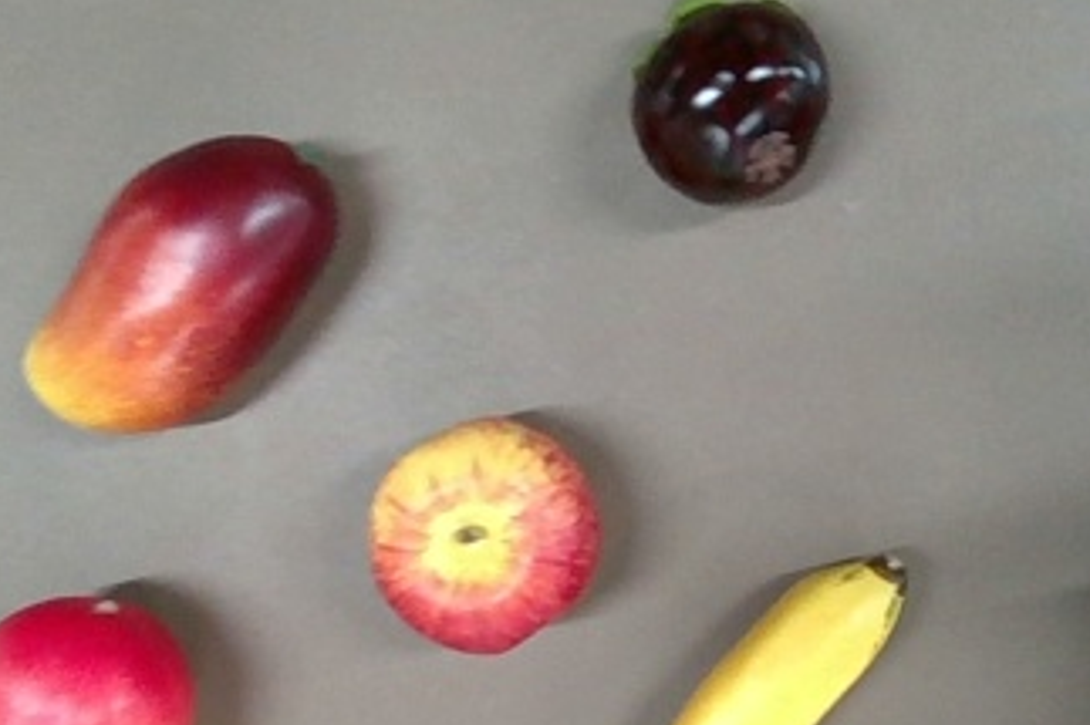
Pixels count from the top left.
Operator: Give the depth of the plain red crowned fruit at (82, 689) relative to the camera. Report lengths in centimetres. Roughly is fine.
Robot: Around 42 centimetres
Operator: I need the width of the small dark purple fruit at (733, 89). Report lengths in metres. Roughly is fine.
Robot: Around 0.05 metres
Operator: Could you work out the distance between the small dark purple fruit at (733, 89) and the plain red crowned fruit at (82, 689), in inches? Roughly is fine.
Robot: Around 11 inches
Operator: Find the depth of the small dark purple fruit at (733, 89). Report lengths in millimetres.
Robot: Around 382 millimetres
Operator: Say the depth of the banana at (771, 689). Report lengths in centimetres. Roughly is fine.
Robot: Around 42 centimetres
